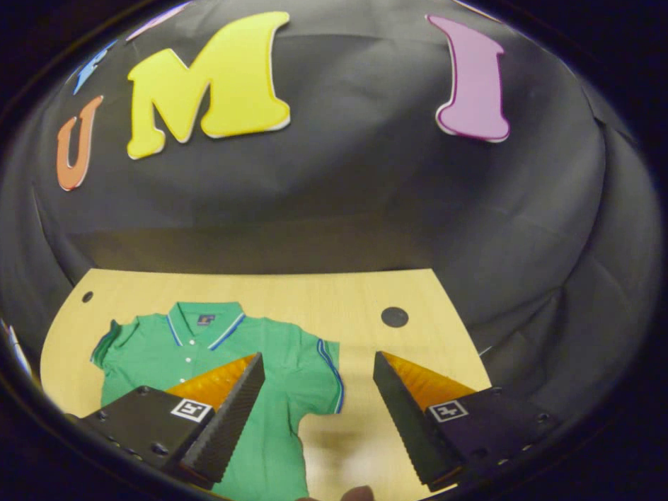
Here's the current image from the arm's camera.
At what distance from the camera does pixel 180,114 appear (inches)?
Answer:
Somewhere near 9.8 inches.
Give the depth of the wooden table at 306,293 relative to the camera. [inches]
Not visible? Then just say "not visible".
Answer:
The depth is 18.8 inches.
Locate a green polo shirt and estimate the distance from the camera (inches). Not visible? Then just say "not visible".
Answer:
187,348, 12.4 inches
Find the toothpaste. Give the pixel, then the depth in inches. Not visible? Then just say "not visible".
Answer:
not visible
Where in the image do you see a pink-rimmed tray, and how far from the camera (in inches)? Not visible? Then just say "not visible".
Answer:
not visible
